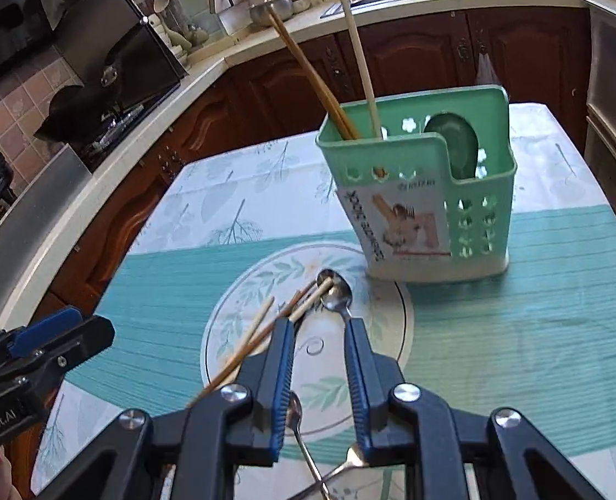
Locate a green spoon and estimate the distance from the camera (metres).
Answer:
[454,143], 0.217 metres

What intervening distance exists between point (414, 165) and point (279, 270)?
0.653ft

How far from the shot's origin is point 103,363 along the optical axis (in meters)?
0.353

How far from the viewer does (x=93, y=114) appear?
0.744m

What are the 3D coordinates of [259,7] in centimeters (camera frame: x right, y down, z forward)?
(-19.8, -94.3, 106.4)

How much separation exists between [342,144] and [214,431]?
0.572 ft

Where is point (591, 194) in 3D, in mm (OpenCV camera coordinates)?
(302, -58, 263)

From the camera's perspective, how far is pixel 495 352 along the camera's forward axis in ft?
0.695

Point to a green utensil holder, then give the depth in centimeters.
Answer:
[427, 214], 21.5 centimeters

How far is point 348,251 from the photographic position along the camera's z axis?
33.6cm

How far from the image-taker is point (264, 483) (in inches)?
8.10

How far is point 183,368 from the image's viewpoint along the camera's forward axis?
30.9 centimetres

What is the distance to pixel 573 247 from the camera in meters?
0.237

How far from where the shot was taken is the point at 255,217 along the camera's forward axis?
436 millimetres

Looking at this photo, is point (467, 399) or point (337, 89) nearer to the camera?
point (467, 399)

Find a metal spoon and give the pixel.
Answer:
(336,294)

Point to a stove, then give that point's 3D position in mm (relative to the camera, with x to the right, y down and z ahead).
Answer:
[108,127], at (-571, -345, 794)

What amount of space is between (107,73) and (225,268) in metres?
0.692

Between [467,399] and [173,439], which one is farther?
[467,399]

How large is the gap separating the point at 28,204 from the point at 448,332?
0.685 metres

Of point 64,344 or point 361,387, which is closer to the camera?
point 361,387
